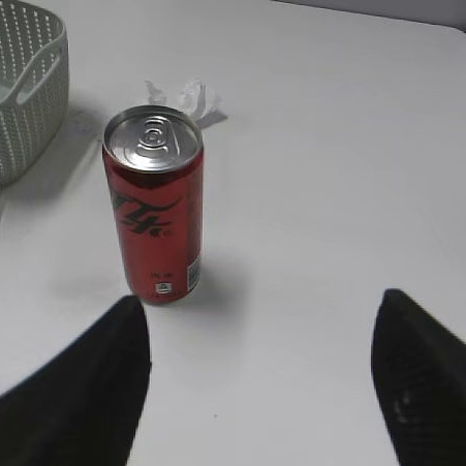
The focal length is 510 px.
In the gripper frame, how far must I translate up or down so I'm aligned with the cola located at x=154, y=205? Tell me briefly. Go 0.034 metres down.
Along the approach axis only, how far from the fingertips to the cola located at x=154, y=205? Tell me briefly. Roughly 0.171 metres.
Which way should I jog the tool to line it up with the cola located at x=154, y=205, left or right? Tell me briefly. The answer is left.
